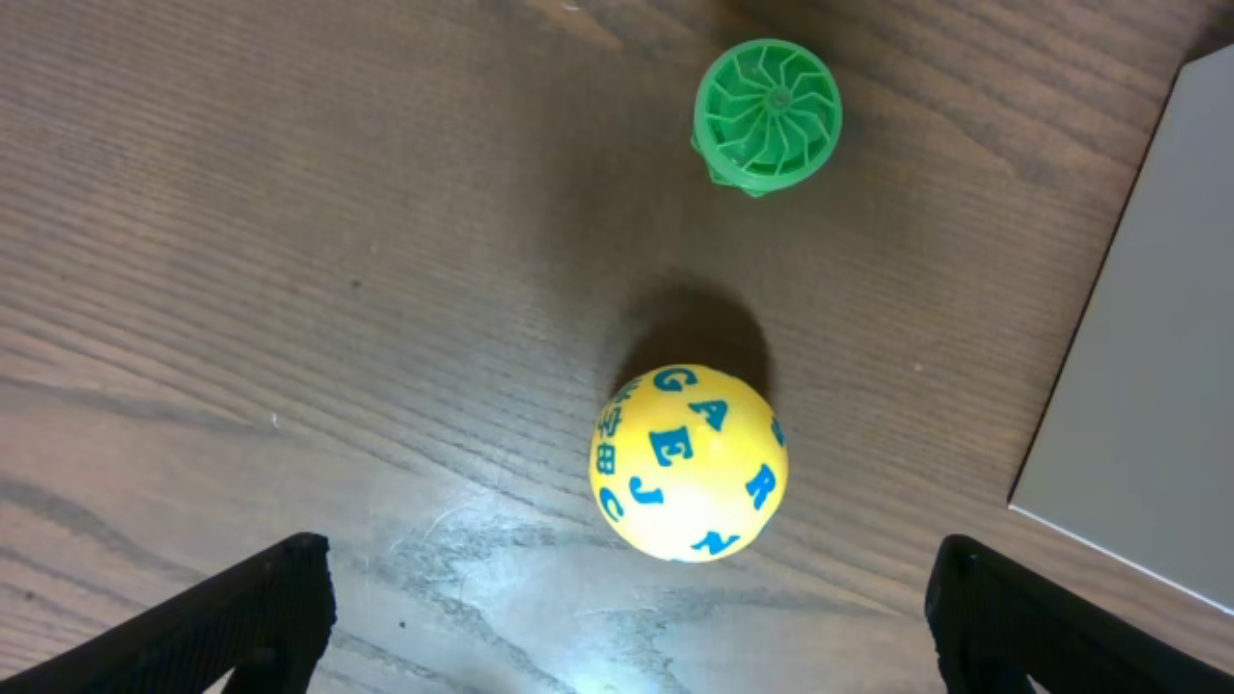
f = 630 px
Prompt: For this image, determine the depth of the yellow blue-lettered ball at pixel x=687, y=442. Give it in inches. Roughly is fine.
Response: About 7 inches from the camera.

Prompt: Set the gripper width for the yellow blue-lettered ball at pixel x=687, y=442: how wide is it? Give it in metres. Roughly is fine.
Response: The yellow blue-lettered ball at pixel x=687, y=442: about 0.06 metres.

